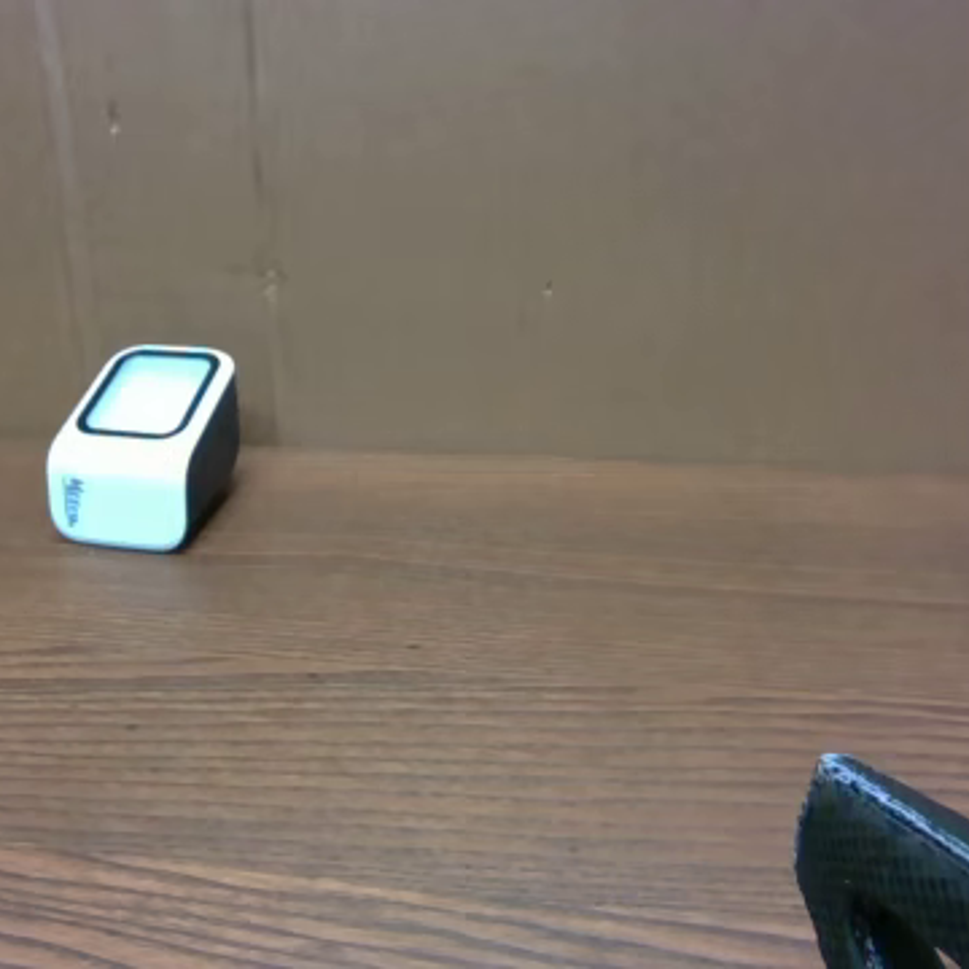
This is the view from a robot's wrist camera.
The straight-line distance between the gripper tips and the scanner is 433 mm.
